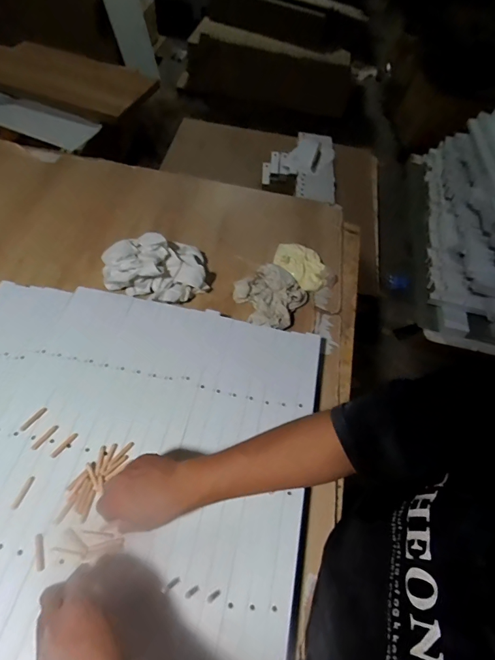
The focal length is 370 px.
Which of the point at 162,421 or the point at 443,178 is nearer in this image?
the point at 162,421

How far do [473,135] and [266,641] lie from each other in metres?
2.261

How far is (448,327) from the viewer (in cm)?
163.2

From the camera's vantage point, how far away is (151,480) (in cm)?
40.8

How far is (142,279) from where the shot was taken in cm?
68.4

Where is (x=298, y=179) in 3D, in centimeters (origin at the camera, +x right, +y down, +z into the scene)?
(25.8, -76.8, 190.8)

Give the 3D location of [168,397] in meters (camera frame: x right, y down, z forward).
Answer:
(-0.119, 0.102, 0.564)

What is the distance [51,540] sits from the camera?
1.479 feet

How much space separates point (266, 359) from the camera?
0.613 metres

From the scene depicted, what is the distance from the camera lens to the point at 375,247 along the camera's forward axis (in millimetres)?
1835

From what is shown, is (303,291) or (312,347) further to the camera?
(303,291)

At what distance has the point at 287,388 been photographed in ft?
1.933

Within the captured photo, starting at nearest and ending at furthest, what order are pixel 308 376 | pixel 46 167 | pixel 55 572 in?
pixel 55 572, pixel 308 376, pixel 46 167

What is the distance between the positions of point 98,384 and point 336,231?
2.016 feet

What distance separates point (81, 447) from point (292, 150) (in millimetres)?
1982

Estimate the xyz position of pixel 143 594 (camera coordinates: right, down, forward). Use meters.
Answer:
(-0.114, 0.289, 0.409)

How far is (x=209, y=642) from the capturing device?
409 millimetres

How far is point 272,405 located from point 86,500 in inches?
11.05

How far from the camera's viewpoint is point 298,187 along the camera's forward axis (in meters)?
1.926

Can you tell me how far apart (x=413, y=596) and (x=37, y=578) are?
1.368 feet

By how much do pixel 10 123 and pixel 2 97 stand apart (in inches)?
6.13

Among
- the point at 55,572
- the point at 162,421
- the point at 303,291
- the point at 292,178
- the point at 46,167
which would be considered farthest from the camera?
the point at 292,178

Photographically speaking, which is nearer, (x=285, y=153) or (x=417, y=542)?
(x=417, y=542)
